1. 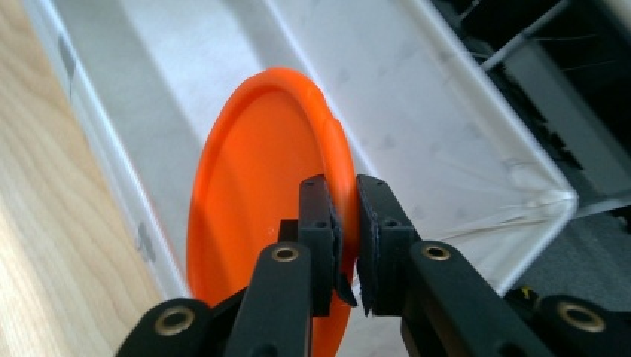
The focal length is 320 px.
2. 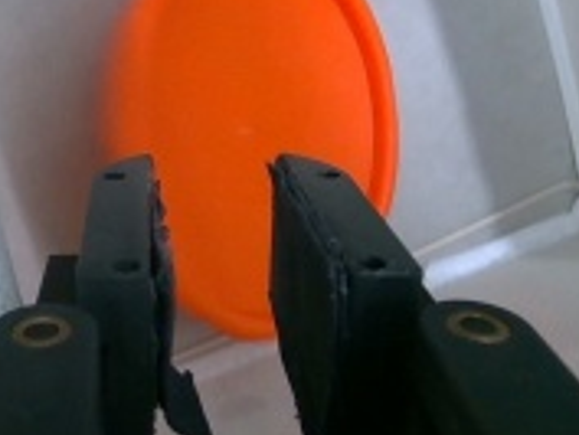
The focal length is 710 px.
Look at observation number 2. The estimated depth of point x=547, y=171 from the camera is 356 mm.
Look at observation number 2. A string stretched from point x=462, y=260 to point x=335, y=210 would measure 260 mm.
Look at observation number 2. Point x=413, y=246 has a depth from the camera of 329 mm.
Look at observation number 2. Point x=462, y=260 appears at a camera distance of 339 mm.
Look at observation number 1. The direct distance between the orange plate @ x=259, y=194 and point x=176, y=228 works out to 162 mm.
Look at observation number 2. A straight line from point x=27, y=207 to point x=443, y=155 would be 183 mm long.
